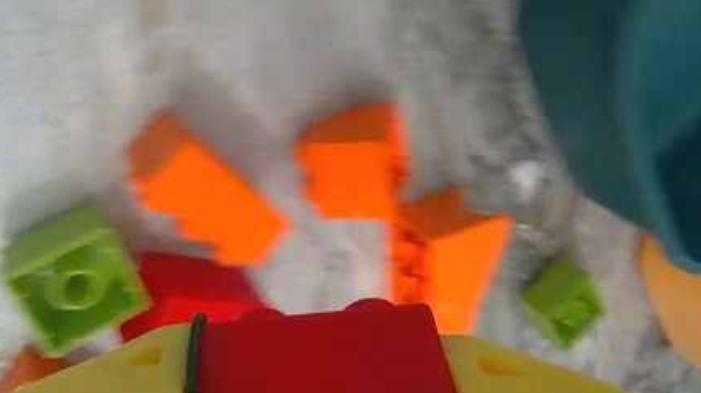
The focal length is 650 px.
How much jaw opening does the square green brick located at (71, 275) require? The breadth of the square green brick located at (71, 275) is about 1.3 in.
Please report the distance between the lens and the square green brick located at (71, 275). The z-distance from the camera to the square green brick located at (71, 275) is 7.6 in.
